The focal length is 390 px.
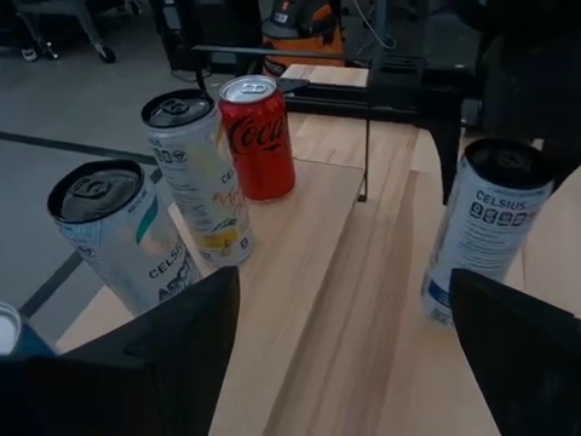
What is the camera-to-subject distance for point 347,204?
425 mm

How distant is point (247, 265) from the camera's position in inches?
14.93

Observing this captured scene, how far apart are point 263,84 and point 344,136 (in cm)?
24.9

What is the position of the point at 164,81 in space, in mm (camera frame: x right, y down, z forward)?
(-936, -1015, 2999)

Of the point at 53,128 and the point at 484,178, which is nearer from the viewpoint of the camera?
the point at 484,178

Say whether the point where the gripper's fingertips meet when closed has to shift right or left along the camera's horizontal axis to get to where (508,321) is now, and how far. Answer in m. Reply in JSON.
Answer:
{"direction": "right", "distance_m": 0.027}

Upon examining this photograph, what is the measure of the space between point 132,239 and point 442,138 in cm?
19.8

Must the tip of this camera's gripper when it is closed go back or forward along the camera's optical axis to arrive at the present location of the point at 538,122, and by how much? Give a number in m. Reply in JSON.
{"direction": "forward", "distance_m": 0.064}

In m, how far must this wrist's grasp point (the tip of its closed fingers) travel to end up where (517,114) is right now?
0.13

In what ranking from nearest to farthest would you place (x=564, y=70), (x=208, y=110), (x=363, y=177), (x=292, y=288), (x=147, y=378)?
(x=147, y=378) < (x=564, y=70) < (x=208, y=110) < (x=292, y=288) < (x=363, y=177)

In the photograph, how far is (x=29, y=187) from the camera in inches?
86.20

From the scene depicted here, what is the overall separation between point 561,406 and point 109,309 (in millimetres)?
372

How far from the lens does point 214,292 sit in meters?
0.09

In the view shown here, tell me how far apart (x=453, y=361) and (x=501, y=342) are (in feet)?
0.94

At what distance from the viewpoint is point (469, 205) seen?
9.55 inches

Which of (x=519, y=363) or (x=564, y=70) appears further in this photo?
(x=564, y=70)

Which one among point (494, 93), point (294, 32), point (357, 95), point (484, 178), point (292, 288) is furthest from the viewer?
point (294, 32)

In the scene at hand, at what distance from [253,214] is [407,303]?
7.28 inches

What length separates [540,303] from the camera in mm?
79

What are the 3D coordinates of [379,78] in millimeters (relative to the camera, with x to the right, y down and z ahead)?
(52, -81, 226)

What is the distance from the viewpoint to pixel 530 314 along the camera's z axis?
0.07 metres

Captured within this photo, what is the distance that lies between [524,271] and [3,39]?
451.0 cm

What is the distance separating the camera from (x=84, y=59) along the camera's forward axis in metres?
3.50

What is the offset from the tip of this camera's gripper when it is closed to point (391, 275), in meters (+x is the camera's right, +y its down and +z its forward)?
(0.088, 0.040, 0.298)

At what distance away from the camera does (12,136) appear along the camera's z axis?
2.63 metres

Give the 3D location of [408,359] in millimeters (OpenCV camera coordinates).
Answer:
(105, 125, 338)

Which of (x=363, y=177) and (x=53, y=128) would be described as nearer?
(x=363, y=177)
